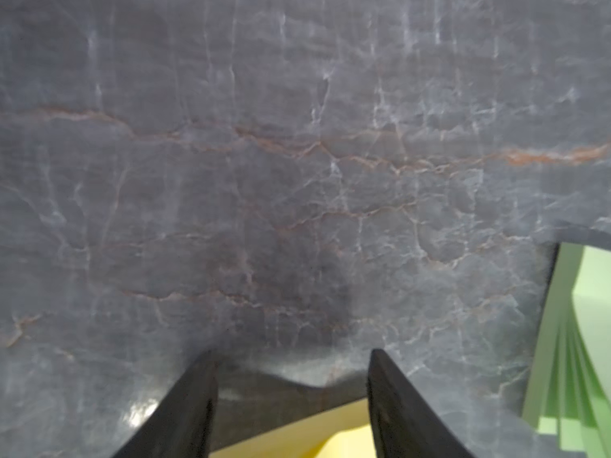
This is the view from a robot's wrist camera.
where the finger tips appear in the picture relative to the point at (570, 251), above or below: below
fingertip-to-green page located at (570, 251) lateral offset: 0.118 m to the right
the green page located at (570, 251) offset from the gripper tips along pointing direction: 0.032 m
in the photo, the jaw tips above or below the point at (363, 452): above
